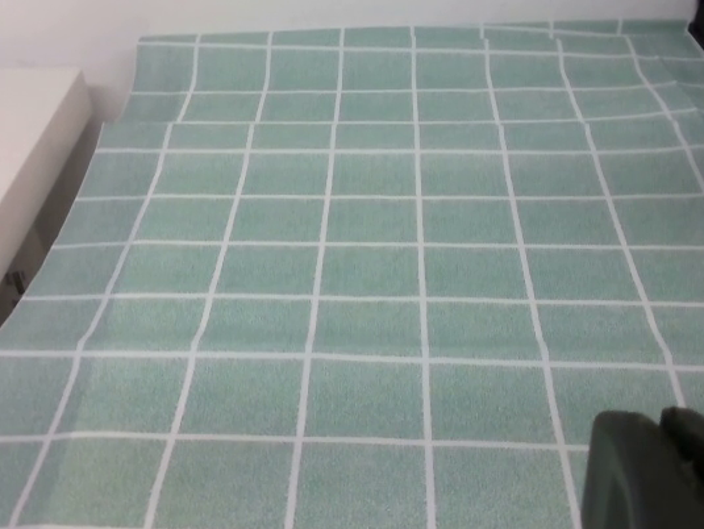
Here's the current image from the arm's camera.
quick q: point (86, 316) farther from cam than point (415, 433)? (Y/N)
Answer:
Y.
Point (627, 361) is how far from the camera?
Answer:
33cm.
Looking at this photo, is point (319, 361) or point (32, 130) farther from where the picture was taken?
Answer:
Point (32, 130).
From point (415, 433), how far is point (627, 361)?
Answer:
10cm.
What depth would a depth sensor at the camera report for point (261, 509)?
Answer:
29cm.
